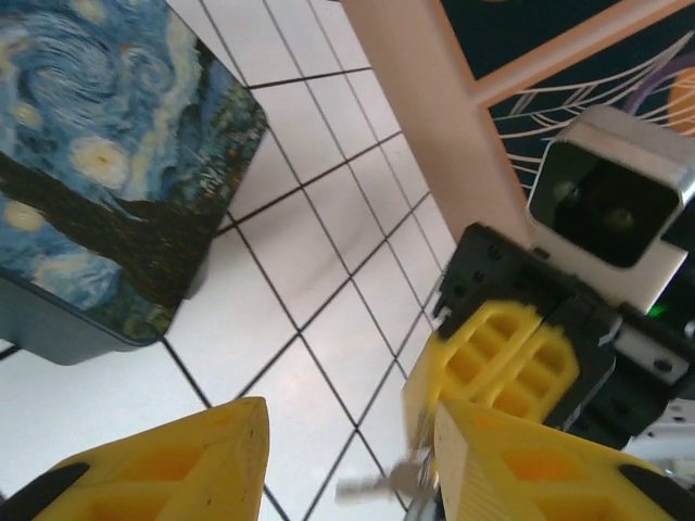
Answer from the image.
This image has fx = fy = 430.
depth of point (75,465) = 2.5 inches.
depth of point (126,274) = 6.8 inches.
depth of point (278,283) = 13.6 inches.
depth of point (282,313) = 13.4 inches.
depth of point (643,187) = 5.0 inches.
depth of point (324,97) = 19.3 inches.
